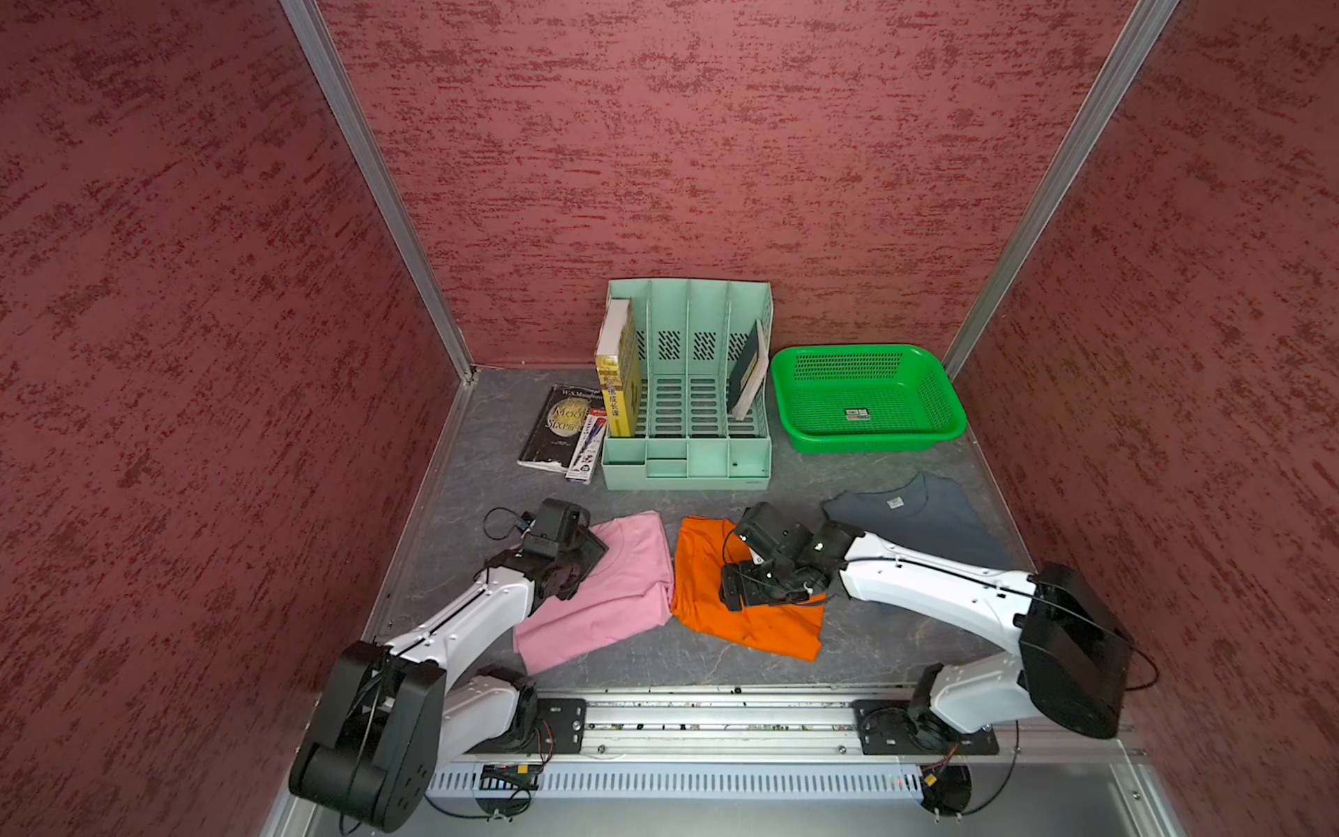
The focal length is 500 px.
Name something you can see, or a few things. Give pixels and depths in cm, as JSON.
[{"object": "green plastic basket", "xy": [830, 400], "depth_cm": 117.1}, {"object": "yellow book", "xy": [621, 374], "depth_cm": 91.0}, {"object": "mint green file organizer", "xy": [705, 377], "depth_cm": 120.5}, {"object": "thin book in organizer", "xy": [750, 375], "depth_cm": 102.9}, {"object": "white red blue booklet", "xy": [588, 443], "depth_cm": 104.8}, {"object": "black book with gold emblem", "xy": [551, 441], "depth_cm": 106.8}]
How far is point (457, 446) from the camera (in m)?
1.114
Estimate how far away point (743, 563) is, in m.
0.749
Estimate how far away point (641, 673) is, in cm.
80.5
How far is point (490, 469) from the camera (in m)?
1.053
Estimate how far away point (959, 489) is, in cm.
101.3
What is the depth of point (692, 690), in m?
0.802
